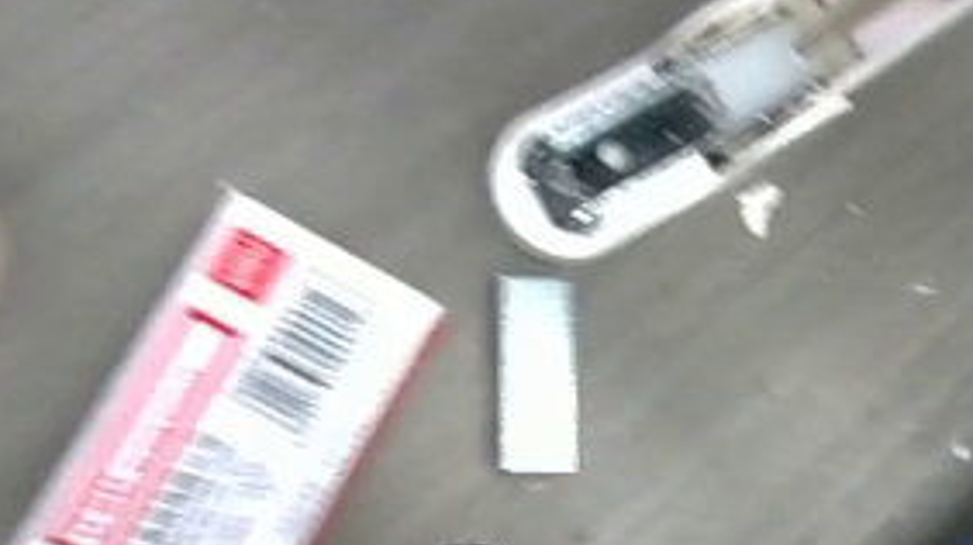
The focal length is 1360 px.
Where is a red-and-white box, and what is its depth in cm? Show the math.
Location: (191, 491)
Edge pixels: (119, 372), (336, 500)
Size in the image = √((336 − 119)² + (500 − 372)²) = 252 px
Physical size ≈ 3.9 cm
Distance from the camera = focal length × physical size ÷ size in the image = 1360 × 3.9 ÷ 252 = 21.0 cm
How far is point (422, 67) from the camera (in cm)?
24.6
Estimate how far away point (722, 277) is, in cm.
25.9
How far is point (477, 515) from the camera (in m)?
0.242
